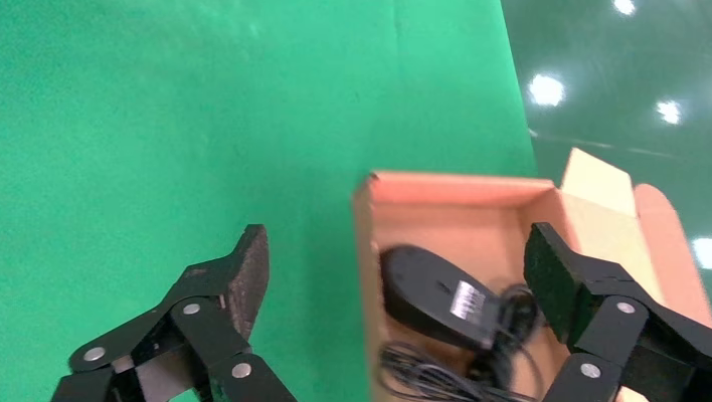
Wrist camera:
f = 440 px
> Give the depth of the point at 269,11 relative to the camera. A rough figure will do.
42 cm
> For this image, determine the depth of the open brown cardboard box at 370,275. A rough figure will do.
32 cm
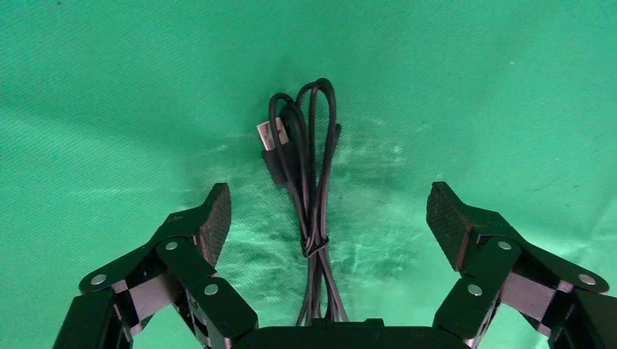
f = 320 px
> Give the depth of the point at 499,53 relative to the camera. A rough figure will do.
16 cm
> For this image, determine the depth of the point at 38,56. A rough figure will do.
13 cm
